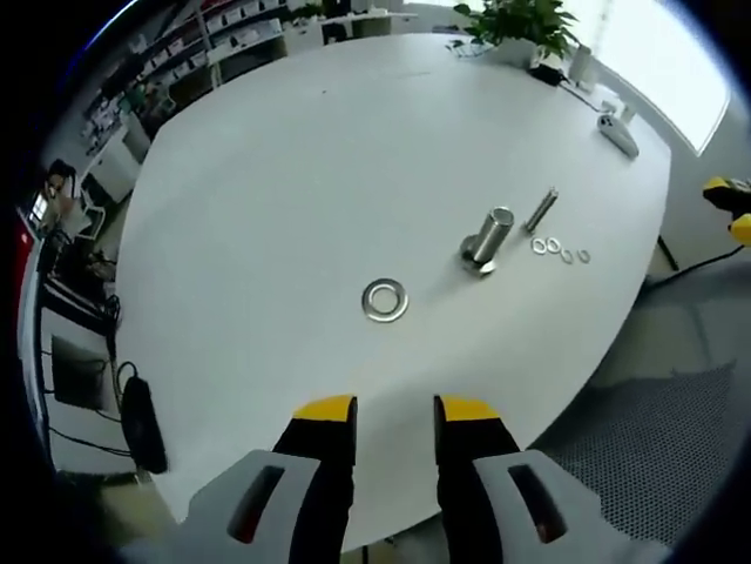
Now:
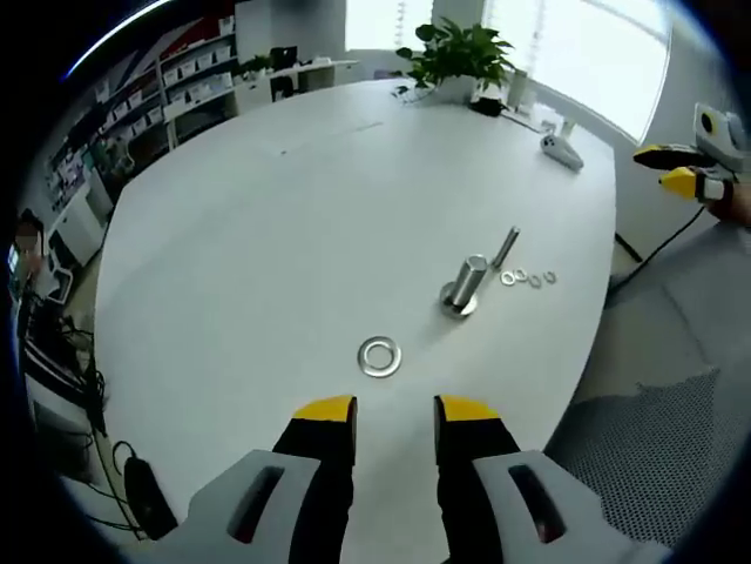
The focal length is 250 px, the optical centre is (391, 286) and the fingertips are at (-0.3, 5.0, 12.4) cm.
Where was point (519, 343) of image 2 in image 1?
[536, 316]
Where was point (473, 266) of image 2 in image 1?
[497, 219]
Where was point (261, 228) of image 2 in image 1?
[290, 165]
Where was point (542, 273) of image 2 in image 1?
[576, 250]
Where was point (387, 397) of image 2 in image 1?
[389, 344]
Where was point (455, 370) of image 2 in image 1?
[465, 330]
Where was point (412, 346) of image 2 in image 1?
[421, 295]
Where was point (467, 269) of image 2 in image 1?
[491, 222]
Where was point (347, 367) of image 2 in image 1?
[351, 308]
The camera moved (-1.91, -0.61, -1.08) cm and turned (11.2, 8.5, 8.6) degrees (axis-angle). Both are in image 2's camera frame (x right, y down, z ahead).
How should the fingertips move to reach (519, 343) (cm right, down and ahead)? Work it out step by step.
In image 1: (536, 316)
Lens distortion: too large to triangulate
Depth by eye: about 21.8 cm
Right of the camera: about 12.5 cm
Down from the camera: about 5.6 cm
From the fingertips = (right, down, depth) - fingertips = (12.5, 5.6, 21.8) - (-0.3, 5.0, 12.4) = (12.8, 0.6, 9.4) cm
If I closed now, would that point be between the fingertips? no
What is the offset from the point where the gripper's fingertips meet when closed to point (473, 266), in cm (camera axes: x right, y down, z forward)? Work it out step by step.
In image 1: (497, 219)
Lens distortion: too large to triangulate
Depth by eye: about 18.1 cm
Right of the camera: about 6.2 cm
Down from the camera: about -1.6 cm
From the fingertips = (right, down, depth) - fingertips = (6.2, -1.6, 18.1) - (-0.3, 5.0, 12.4) = (6.5, -6.6, 5.7) cm
If I closed now, would that point be between the fingertips? no
